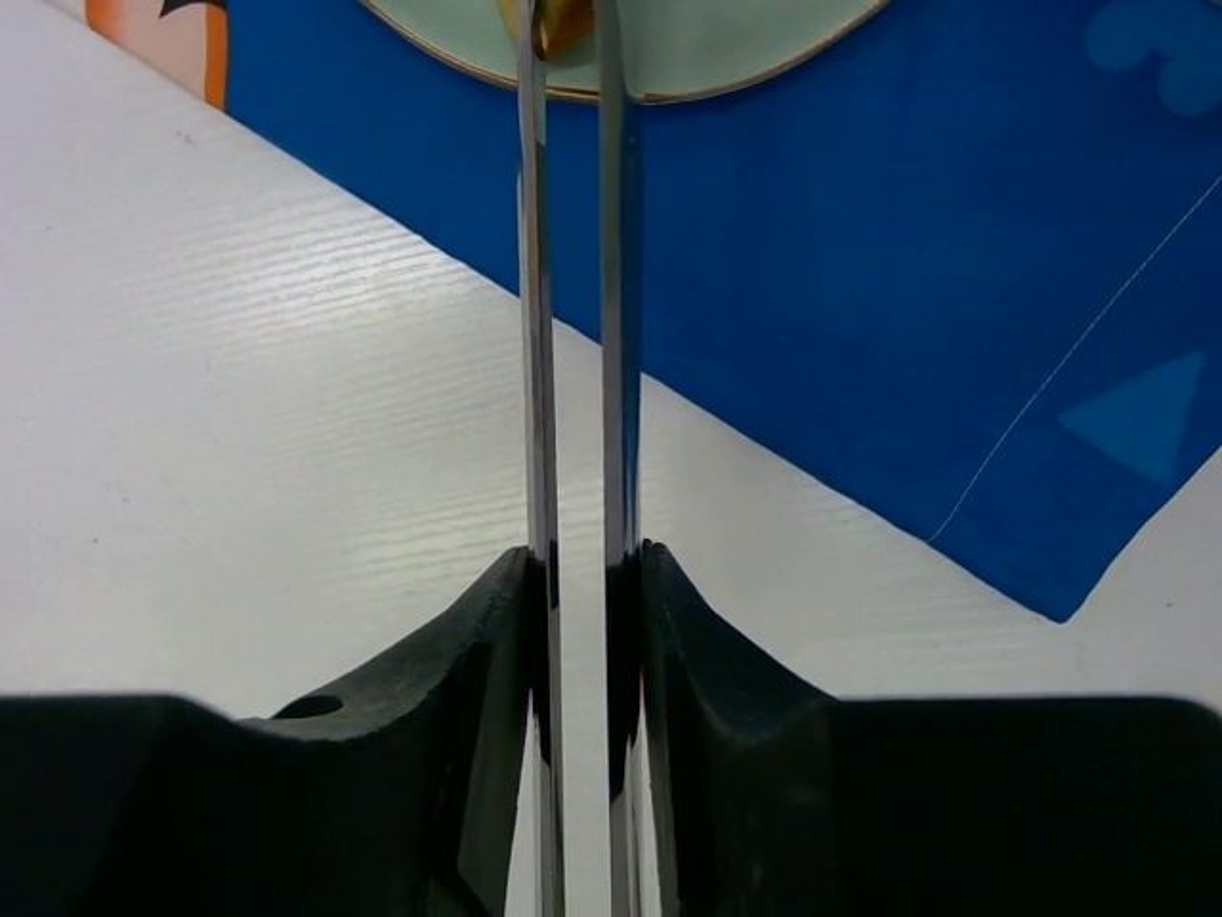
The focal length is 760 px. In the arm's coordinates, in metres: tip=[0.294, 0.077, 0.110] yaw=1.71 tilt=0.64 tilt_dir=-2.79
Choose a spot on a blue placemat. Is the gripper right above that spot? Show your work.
Blue placemat: pixel (936, 247)
Where the gripper would land: (639, 461)
Error right in the image ≈ 0.080 m
Error up in the image ≈ 0.059 m
Image right, in the arm's axes = (cos(yaw), sin(yaw)) = (cos(1.71), sin(1.71)) = (-0.139, 0.990)
Image up, in the arm's axes = (-sin(yaw), cos(yaw)) = (-0.990, -0.139)
Move = error right * image right + error up * image up = 0.080 * (-0.139, 0.990) + 0.059 * (-0.990, -0.139) = (-0.070, 0.071) m
Goal = tip + move = (0.294, 0.077) + (-0.070, 0.071) = (0.224, 0.148) m
Length of the move = sqrt((-0.070)^2 + 0.071^2) = 0.100 m
Lined up (within 0.02 m)? 0.100 >= 0.02, so no
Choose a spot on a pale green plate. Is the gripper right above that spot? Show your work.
Pale green plate: pixel (701, 48)
Where the gripper would land: (639, 461)
Error right in the image ≈ 0.019 m
Error up in the image ≈ 0.106 m
Image right, in the arm's axes = (cos(yaw), sin(yaw)) = (cos(1.71), sin(1.71)) = (-0.139, 0.990)
Image up, in the arm's axes = (-sin(yaw), cos(yaw)) = (-0.990, -0.139)
Move = error right * image right + error up * image up = 0.019 * (-0.139, 0.990) + 0.106 * (-0.990, -0.139) = (-0.108, 0.004) m
Goal = tip + move = (0.294, 0.077) + (-0.108, 0.004) = (0.186, 0.081) m
Length of the move = sqrt((-0.108)^2 + 0.004^2) = 0.108 m
Lined up (within 0.02 m)? 0.108 >= 0.02, so no
